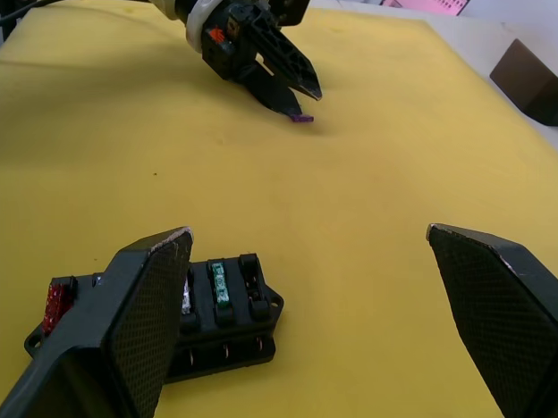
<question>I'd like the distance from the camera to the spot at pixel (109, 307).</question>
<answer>6.1 centimetres</answer>
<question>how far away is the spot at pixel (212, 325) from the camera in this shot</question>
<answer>14.4 centimetres</answer>
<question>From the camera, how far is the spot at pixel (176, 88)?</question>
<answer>29.5 centimetres</answer>
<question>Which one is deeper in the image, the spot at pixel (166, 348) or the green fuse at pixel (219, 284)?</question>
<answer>the green fuse at pixel (219, 284)</answer>
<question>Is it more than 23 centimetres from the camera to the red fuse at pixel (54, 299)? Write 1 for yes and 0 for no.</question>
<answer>0</answer>
